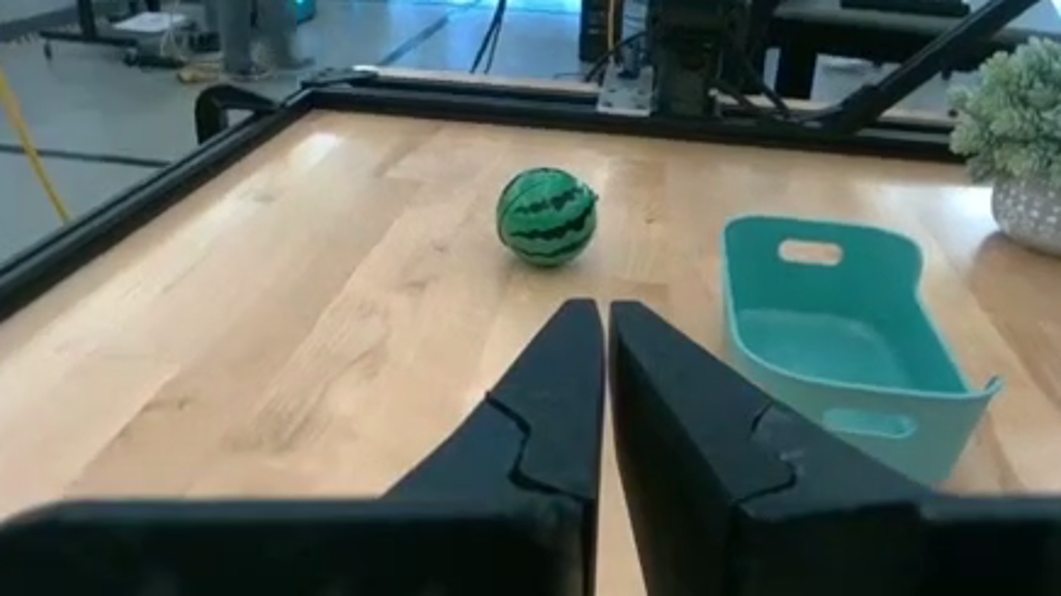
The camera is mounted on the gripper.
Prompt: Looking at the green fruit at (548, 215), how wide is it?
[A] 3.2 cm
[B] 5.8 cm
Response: B

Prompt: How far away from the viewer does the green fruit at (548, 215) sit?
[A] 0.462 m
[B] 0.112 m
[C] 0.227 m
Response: A

